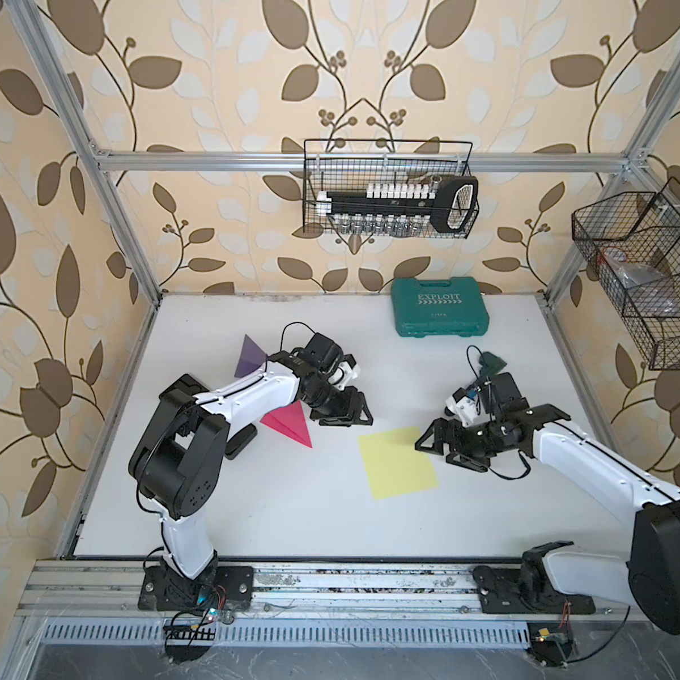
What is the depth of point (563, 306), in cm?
123.2
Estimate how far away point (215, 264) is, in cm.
119.0
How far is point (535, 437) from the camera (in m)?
0.600
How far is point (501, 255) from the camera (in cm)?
113.6
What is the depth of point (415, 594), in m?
0.749
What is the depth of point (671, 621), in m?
0.417
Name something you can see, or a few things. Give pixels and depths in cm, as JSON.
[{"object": "plastic bag in basket", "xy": [647, 290], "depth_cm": 71.1}, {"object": "black socket holder tool", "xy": [445, 204], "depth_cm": 85.5}, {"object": "green tool case", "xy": [439, 305], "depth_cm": 113.8}]
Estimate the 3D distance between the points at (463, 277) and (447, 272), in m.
0.052
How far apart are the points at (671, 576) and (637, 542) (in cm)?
3.7
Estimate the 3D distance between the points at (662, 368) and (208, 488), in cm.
92.2
